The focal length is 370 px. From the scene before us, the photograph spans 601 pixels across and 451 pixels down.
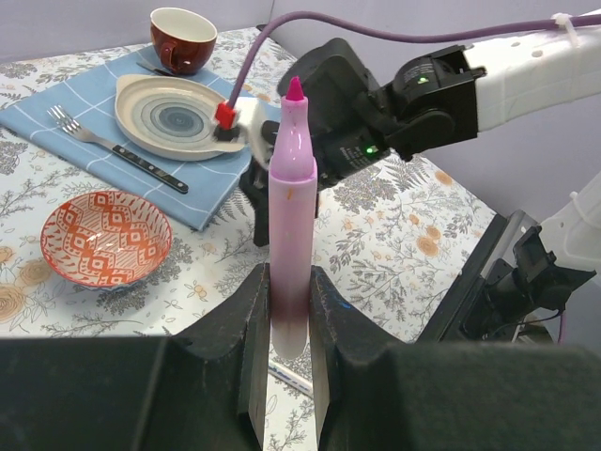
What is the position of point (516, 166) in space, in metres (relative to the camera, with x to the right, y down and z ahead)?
(0.444, -0.123, 0.724)

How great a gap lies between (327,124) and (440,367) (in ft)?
1.05

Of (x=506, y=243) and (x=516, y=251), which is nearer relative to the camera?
(x=516, y=251)

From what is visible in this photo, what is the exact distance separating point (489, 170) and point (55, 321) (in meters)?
0.78

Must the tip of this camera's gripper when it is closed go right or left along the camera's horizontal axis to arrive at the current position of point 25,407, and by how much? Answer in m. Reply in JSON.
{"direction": "left", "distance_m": 0.021}

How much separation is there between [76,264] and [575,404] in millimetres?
426

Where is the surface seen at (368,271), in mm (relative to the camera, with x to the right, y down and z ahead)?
(107, 60, 525)

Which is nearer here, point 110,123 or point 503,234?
point 110,123

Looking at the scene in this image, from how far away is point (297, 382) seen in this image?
0.39 meters

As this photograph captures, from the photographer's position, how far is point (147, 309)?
0.39m

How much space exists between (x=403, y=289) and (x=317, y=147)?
27.1 centimetres

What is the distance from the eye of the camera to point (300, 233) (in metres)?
0.11

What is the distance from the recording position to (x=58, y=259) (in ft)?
1.18

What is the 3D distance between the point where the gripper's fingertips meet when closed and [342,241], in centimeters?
40.3

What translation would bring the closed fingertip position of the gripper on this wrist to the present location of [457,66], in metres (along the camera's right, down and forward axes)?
(0.144, -0.158, 0.166)

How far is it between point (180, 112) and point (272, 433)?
47.7 centimetres

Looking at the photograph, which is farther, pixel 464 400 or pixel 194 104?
pixel 194 104

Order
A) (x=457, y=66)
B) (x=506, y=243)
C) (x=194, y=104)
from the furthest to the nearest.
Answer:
(x=506, y=243) > (x=194, y=104) > (x=457, y=66)

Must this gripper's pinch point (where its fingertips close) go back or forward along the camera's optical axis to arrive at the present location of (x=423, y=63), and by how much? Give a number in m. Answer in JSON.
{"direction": "forward", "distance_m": 0.177}

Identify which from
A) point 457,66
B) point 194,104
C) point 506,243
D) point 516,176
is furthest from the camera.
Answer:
point 516,176

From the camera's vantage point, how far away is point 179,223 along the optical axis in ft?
1.54

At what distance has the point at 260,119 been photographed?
38.2cm

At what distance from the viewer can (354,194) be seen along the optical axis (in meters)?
0.62

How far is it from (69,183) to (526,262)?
1.970ft

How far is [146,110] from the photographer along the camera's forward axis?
56.3cm

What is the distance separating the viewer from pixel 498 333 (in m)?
0.52

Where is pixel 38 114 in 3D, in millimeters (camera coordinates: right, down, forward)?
(-346, -156, 494)
